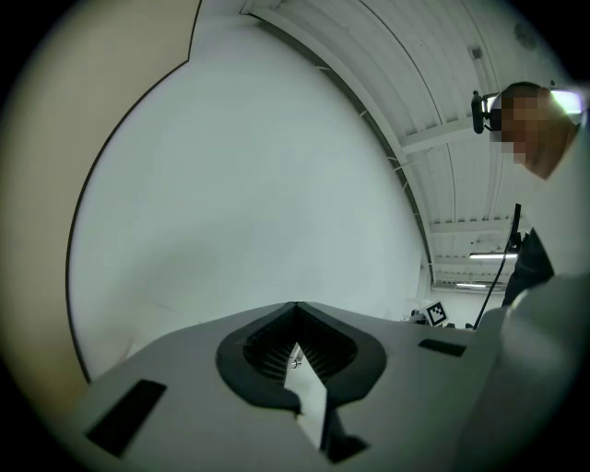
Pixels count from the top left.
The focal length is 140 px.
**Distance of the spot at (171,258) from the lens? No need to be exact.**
In this image, the depth of the spot at (171,258) is roughly 31 centimeters.

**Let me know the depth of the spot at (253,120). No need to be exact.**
From the lens, the spot at (253,120) is about 46 centimeters away.

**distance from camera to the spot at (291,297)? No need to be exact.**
In this image, the depth of the spot at (291,297) is roughly 52 centimeters.

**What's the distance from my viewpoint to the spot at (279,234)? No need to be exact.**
The distance from the camera to the spot at (279,234) is 50 centimeters.

